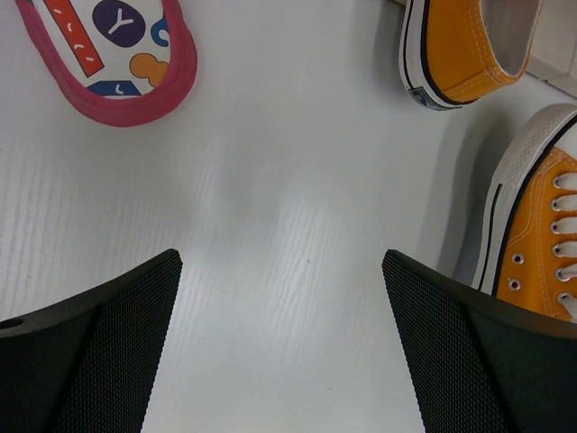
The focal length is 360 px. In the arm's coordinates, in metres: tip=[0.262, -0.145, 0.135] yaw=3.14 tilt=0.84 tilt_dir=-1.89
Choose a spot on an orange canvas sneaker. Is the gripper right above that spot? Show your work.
Orange canvas sneaker: pixel (465, 49)
Spot straight below the gripper: (228, 229)
Gap right in the image ≈ 0.129 m
Gap up in the image ≈ 0.114 m
Image right, in the arm's axes = (cos(yaw), sin(yaw)) = (cos(3.14), sin(3.14)) = (-1.000, 0.002)
Image up, in the arm's axes = (-sin(yaw), cos(yaw)) = (-0.002, -1.000)
Move = gap right · image right + gap up · image up = 0.129 · (-1.000, 0.002) + 0.114 · (-0.002, -1.000) = (-0.129, -0.114) m
New position = tip + move = (0.262, -0.145) + (-0.129, -0.114) = (0.133, -0.259) m
Distance to move = √((-0.129)² + (-0.114)²) = 0.172 m
Lined up (within 0.02 m)? 0.172 ≥ 0.02, so no
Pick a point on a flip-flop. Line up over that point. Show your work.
Flip-flop: pixel (119, 58)
Spot straight below the gripper: (228, 229)
Gap right in the image ≈ -0.067 m
Gap up in the image ≈ 0.103 m
Image right, in the arm's axes = (cos(yaw), sin(yaw)) = (cos(3.14), sin(3.14)) = (-1.000, 0.002)
Image up, in the arm's axes = (-sin(yaw), cos(yaw)) = (-0.002, -1.000)
Move = gap right · image right + gap up · image up = -0.067 · (-1.000, 0.002) + 0.103 · (-0.002, -1.000) = (0.067, -0.103) m
New position = tip + move = (0.262, -0.145) + (0.067, -0.103) = (0.329, -0.248) m
Distance to move = √(0.067² + (-0.103)²) = 0.123 m
Lined up already (within 0.02 m)? 0.123 ≥ 0.02, so no
